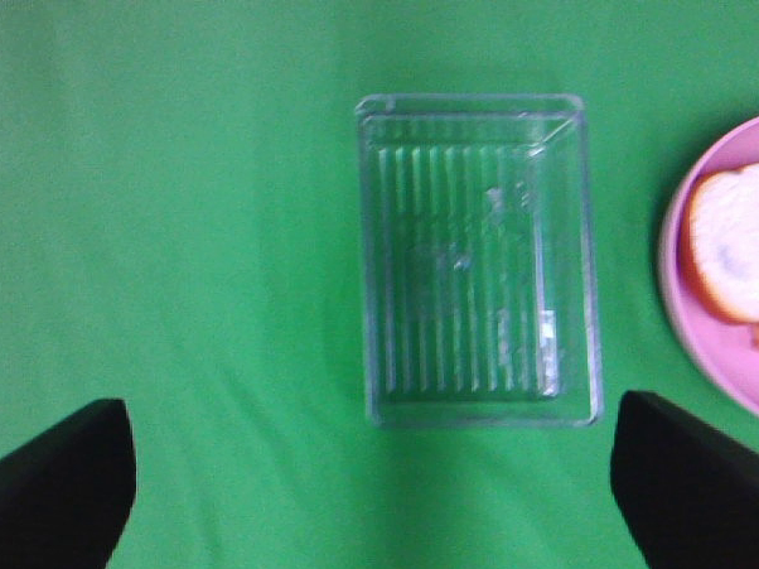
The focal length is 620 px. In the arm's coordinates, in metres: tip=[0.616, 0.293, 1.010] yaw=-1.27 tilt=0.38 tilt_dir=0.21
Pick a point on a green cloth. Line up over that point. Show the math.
Green cloth: at (167, 239)
Where the gripper would land: (347, 331)
Offset right in the image ≈ -0.114 m
Offset up in the image ≈ 0.056 m
Image right, in the arm's axes = (cos(yaw), sin(yaw)) = (cos(-1.27), sin(-1.27)) = (0.296, -0.955)
Image up, in the arm's axes = (-sin(yaw), cos(yaw)) = (0.955, 0.296)
Move = offset right × image right + offset up × image up = -0.114 × (0.296, -0.955) + 0.056 × (0.955, 0.296) = (0.020, 0.125) m
New position = tip + move = (0.616, 0.293) + (0.020, 0.125) = (0.636, 0.418) m
Length of the move = √(0.020² + 0.125²) = 0.127 m
Lined up already (within 0.02 m)? 0.127 ≥ 0.02, so no
